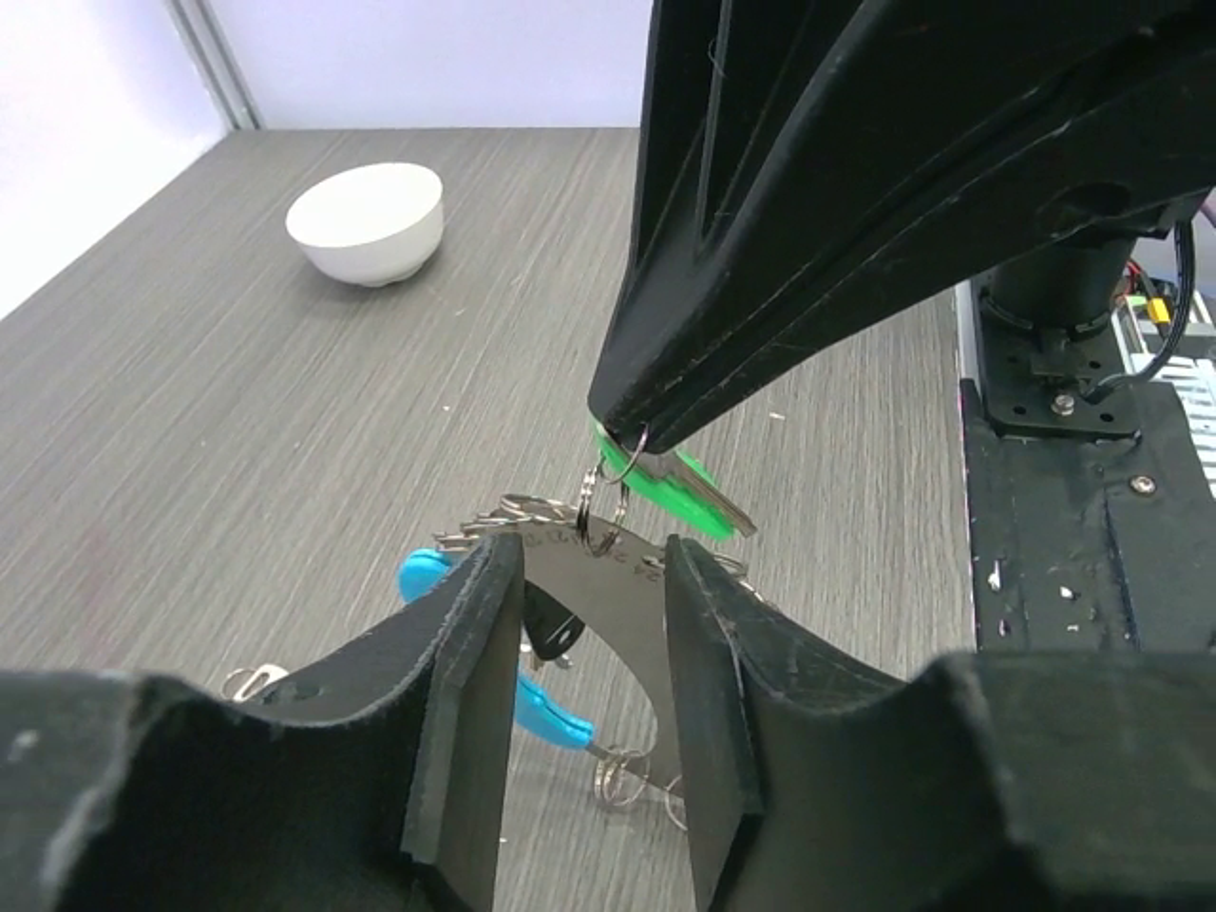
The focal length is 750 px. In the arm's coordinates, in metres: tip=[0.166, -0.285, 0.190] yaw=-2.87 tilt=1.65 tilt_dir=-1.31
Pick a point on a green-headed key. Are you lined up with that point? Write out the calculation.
Green-headed key: at (669, 479)
Going straight down, the gripper lands at: (626, 676)
Gap right in the picture ≈ 0.017 m
Gap up in the picture ≈ 0.011 m
Picture right, in the arm's axes = (cos(yaw), sin(yaw)) = (cos(-2.87), sin(-2.87)) = (-0.963, -0.268)
Picture up, in the arm's axes = (-sin(yaw), cos(yaw)) = (0.268, -0.963)
Move = gap right * picture right + gap up * picture up = 0.017 * (-0.963, -0.268) + 0.011 * (0.268, -0.963) = (-0.013, -0.015) m
New position = tip + move = (0.166, -0.285) + (-0.013, -0.015) = (0.153, -0.300) m
Distance to move = sqrt((-0.013)^2 + (-0.015)^2) = 0.01985 m
Lined up (within 0.02 m)? 0.01985 < 0.02, so yes
